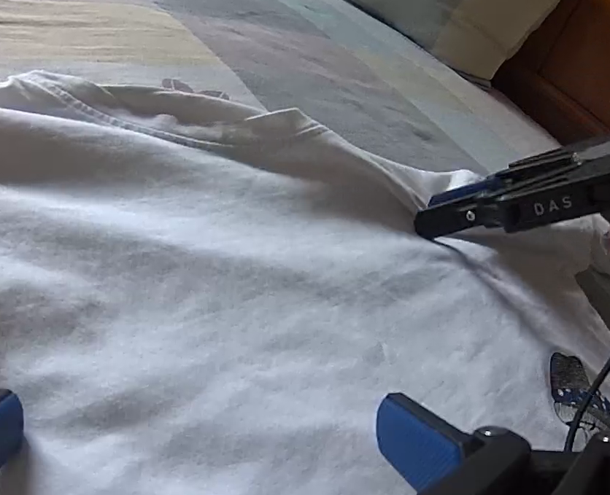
Q: Who is nearer to the camera, the spot at pixel [351, 150] or the spot at pixel [155, 280]?
A: spot at pixel [155, 280]
Q: 50 centimetres — is the white T-shirt at [134, 251] closer than that to the camera? True or false?
A: true
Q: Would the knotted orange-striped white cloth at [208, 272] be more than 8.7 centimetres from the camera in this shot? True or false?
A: no knotted orange-striped white cloth visible
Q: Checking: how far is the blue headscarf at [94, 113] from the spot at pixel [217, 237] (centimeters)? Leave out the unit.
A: no blue headscarf visible
